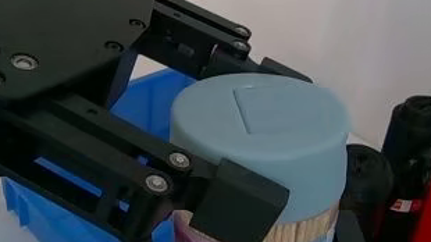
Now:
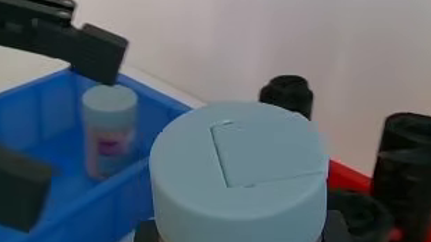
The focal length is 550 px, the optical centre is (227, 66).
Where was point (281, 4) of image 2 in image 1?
[405, 16]
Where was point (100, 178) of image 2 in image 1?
hidden
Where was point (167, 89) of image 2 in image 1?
hidden
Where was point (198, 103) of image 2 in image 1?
hidden
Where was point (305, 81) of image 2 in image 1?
out of view
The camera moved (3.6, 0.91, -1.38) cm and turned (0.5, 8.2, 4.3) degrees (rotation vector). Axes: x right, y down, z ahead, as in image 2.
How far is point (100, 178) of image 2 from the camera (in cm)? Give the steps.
In image 1: hidden, so can't triangulate
Estimated depth ~ 51.4 cm
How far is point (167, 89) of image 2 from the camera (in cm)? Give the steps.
In image 1: hidden, so can't triangulate
Estimated depth ~ 69.8 cm
